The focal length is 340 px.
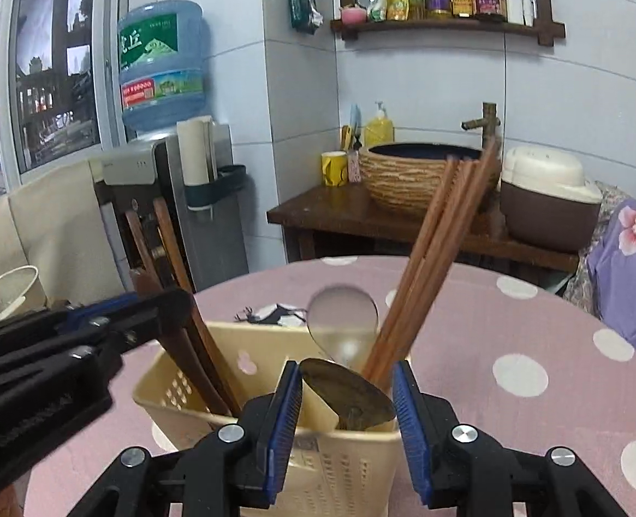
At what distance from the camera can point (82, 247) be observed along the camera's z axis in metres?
0.883

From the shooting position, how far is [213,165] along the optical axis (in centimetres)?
80.8

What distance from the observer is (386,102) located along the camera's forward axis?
106.6 centimetres

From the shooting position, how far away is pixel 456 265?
21.65 inches

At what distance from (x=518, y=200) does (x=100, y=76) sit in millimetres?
1255

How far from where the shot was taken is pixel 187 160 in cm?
77.4

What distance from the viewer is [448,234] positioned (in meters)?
0.149

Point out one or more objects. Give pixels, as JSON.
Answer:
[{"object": "metal spoon", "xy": [347, 397]}]

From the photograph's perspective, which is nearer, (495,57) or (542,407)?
(542,407)

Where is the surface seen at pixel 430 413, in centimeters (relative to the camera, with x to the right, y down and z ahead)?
(3.2, 4.4, 8.4)

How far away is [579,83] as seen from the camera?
698 millimetres

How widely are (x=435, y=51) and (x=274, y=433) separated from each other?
116.6 cm

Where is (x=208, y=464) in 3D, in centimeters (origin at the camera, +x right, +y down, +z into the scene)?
(-2.7, 4.7, 6.4)

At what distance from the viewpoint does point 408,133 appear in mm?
1075

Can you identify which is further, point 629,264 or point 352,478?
point 629,264

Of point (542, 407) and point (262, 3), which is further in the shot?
point (262, 3)

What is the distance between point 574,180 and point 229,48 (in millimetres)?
937

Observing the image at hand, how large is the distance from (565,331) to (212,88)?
1.067 meters
